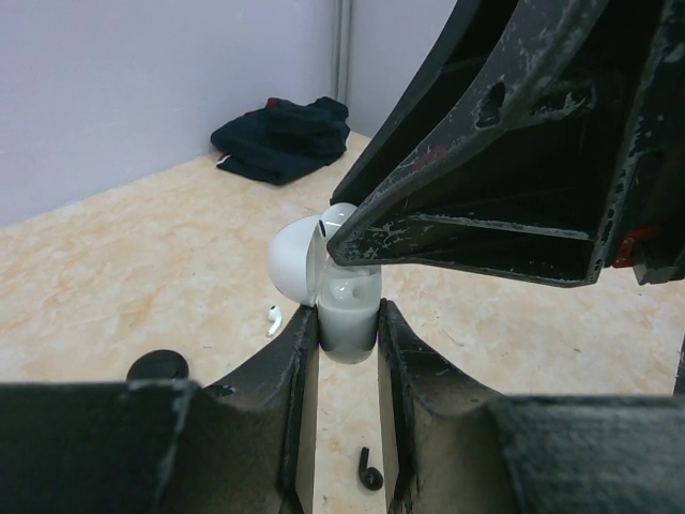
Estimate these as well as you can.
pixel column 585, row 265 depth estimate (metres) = 0.11
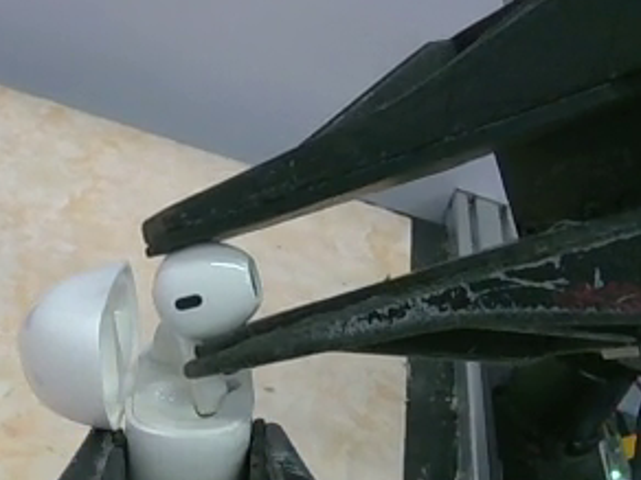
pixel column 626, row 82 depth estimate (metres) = 0.12
